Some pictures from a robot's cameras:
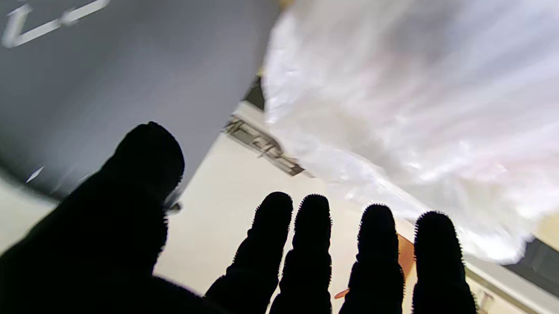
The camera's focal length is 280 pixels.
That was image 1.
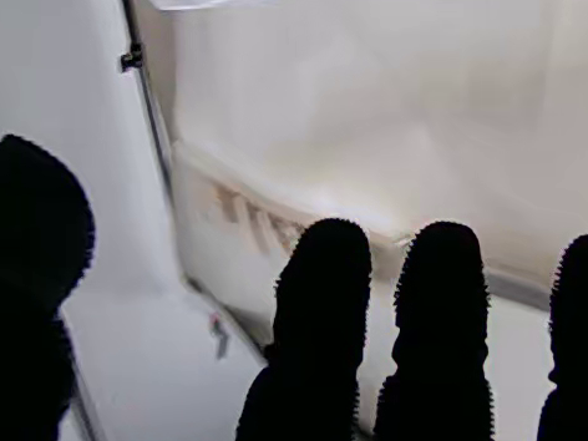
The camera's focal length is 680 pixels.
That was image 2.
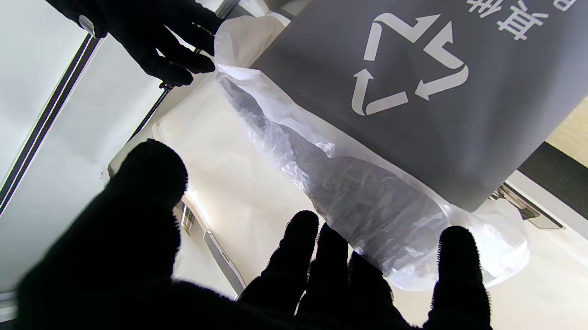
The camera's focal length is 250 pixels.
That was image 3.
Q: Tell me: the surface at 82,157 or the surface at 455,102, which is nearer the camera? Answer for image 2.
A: surface at 455,102
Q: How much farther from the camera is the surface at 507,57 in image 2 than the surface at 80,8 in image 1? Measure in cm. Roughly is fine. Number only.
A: 32
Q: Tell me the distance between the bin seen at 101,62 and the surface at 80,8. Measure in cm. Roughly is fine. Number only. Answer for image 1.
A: 4
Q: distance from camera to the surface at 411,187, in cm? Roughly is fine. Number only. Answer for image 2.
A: 63
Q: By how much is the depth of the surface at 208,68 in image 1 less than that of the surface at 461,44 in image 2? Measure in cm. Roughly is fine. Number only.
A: 28
